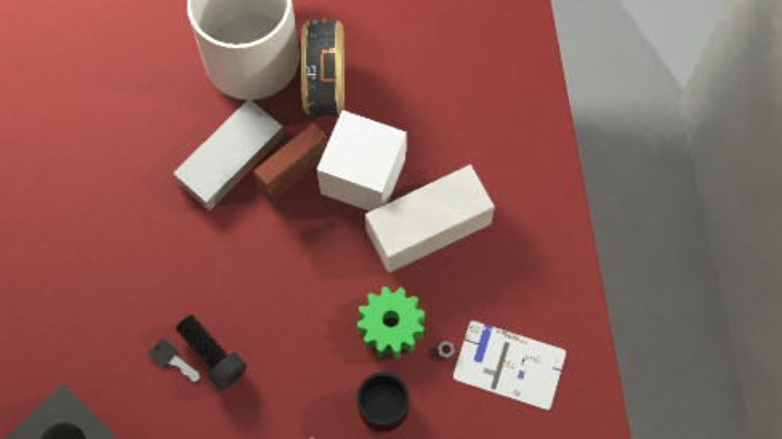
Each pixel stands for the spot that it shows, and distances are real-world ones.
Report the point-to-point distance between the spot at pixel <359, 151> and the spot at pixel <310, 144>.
48 mm.
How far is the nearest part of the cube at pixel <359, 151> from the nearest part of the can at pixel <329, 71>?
8 mm.
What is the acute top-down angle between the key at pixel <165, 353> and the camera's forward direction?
53°.
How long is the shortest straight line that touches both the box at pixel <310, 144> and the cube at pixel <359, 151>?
6 mm.
